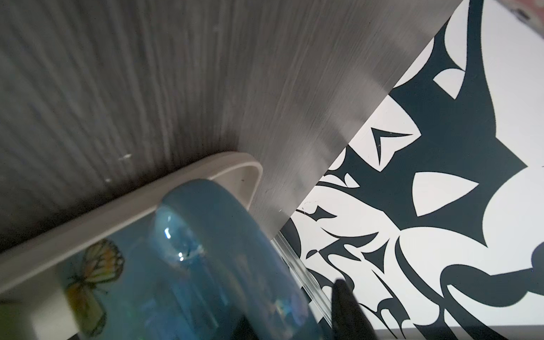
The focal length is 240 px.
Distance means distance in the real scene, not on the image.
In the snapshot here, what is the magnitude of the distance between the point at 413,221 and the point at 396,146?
0.462 feet

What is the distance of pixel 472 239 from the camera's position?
33.4cm

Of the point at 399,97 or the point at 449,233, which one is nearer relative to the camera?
the point at 399,97

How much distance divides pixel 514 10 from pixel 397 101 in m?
0.271

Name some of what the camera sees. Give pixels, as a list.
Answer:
- blue handle [232, 249]

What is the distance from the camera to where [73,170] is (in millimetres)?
86

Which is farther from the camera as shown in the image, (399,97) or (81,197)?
(399,97)

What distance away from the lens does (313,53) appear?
11.7 cm

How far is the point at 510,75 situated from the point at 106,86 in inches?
13.53

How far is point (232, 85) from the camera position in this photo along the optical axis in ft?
0.326

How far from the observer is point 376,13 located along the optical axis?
0.124m

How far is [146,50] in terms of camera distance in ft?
0.223

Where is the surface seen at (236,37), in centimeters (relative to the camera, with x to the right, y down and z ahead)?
(-1.2, -4.3, 8.2)

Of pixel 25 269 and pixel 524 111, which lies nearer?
pixel 25 269

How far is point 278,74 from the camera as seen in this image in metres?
0.113

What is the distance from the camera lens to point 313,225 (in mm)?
674

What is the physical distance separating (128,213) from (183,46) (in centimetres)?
6.4

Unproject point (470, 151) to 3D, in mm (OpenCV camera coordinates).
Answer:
(263, -23, 282)
